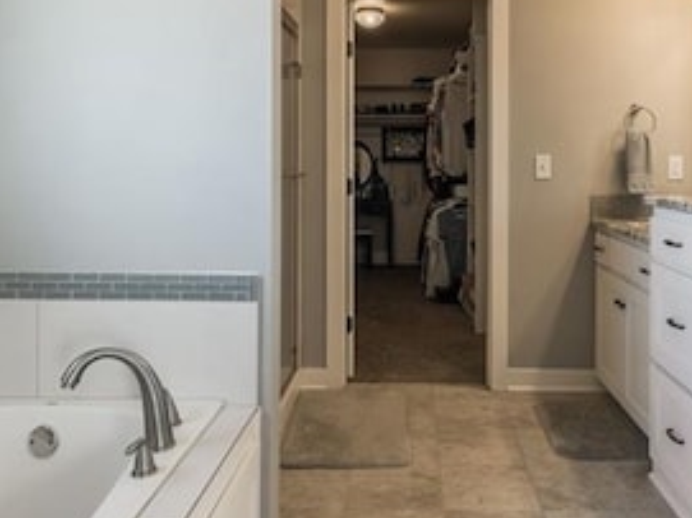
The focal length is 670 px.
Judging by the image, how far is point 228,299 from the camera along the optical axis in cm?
186

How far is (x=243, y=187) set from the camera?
1.81m

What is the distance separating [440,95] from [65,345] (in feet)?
14.8

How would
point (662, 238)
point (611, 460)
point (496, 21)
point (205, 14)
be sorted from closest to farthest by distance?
point (205, 14) → point (662, 238) → point (611, 460) → point (496, 21)

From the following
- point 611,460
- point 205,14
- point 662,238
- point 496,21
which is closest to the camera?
point 205,14

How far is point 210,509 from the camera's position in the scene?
1.47 m

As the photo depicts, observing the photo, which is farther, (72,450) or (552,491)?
(552,491)

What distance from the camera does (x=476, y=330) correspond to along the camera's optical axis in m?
4.52

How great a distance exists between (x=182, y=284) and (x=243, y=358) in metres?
0.26

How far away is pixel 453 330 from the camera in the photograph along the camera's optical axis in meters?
4.65

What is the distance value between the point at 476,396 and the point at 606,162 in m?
1.30

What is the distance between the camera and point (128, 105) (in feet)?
5.96

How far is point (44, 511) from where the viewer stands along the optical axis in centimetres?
180

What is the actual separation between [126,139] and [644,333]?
2046mm

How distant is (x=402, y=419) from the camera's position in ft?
10.1

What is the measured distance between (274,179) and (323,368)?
179cm

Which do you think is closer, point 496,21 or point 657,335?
point 657,335

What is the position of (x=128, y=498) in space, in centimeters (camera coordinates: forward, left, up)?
(143, 41, -45)

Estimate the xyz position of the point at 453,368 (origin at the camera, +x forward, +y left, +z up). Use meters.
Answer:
(3.80, -0.61, -0.57)

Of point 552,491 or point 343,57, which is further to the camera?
point 343,57

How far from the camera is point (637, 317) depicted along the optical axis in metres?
2.73

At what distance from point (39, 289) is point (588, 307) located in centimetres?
246

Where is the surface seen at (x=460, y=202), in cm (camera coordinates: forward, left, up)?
(561, -98, 50)
